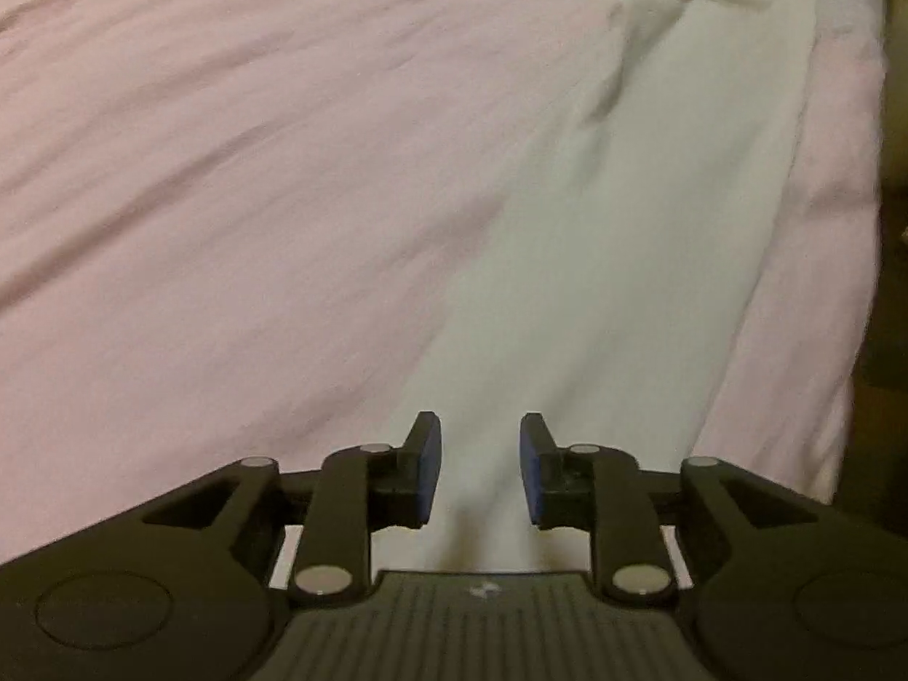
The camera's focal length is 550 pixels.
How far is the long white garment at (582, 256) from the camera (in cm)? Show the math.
True size: about 15.6 cm
Edge pixels: (500, 217), (736, 330)
Apparent size = sqrt((736 - 500)^2 + (330 - 217)^2) = 262 px
Distance = focal length * true size / apparent size = 550 * 15.6 / 262 = 32.7 cm
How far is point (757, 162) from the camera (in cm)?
35.5
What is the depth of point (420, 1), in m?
0.393
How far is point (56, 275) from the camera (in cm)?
27.3
